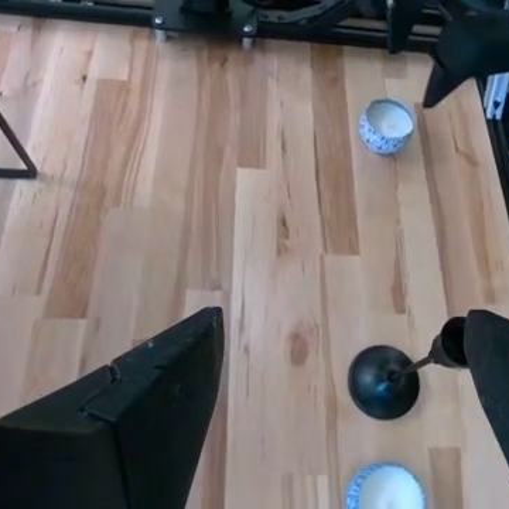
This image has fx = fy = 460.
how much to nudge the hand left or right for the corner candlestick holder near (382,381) right by 2.3in
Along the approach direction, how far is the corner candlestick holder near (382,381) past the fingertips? 10.2in
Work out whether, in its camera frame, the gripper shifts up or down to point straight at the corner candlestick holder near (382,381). down
